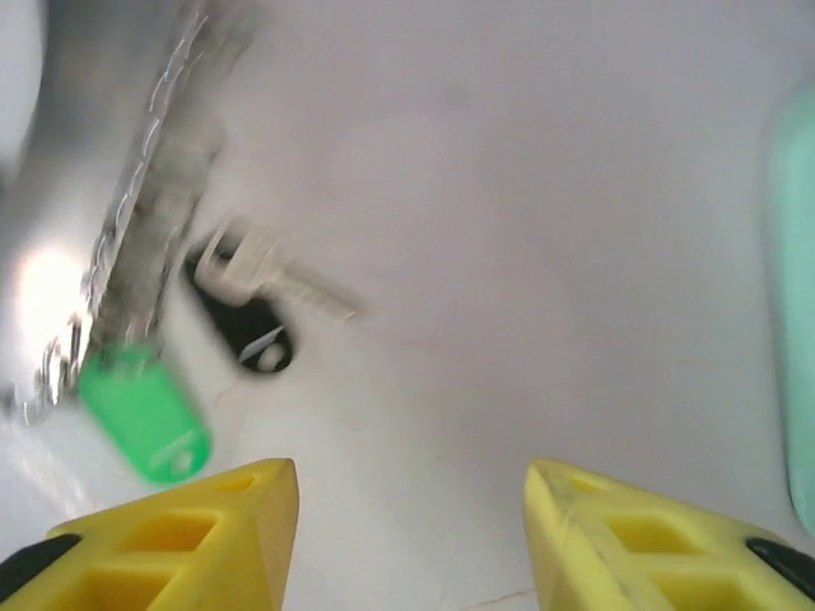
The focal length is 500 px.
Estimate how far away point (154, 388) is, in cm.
15.5
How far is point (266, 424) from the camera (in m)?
0.170
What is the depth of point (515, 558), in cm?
19.9
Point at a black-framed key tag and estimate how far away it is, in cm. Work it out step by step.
Position in the image: (250, 327)
Edge pixels: (213, 323), (260, 295)
Span in the image = sqrt((260 - 213)^2 + (323 - 295)^2) = 55 px
Physical span: about 1.8 cm
Depth = focal length * physical span / span in the image = 500 * 1.8 / 55 = 16.4 cm
